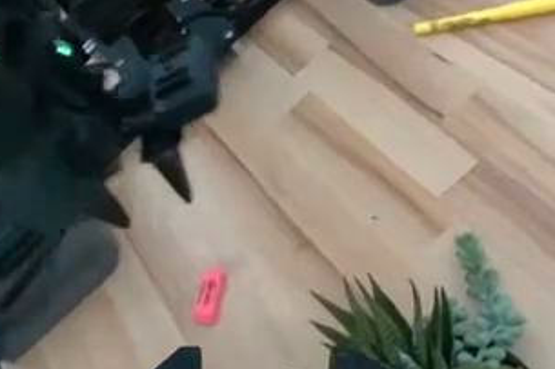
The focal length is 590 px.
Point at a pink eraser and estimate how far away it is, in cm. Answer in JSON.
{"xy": [206, 313], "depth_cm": 51.9}
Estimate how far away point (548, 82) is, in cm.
44.3
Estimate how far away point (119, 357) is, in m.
0.55
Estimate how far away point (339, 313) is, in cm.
34.6
